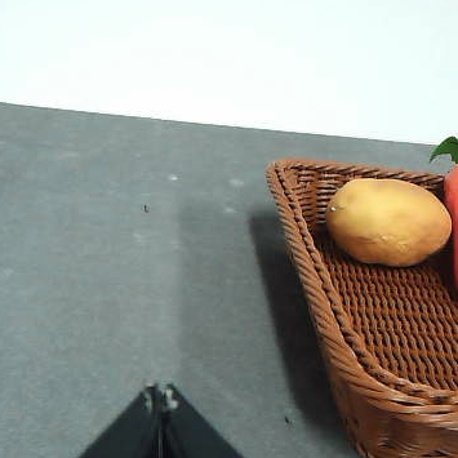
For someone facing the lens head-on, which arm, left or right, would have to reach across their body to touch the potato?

right

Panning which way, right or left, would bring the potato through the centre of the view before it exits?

right

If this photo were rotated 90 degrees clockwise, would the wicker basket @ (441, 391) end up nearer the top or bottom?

bottom

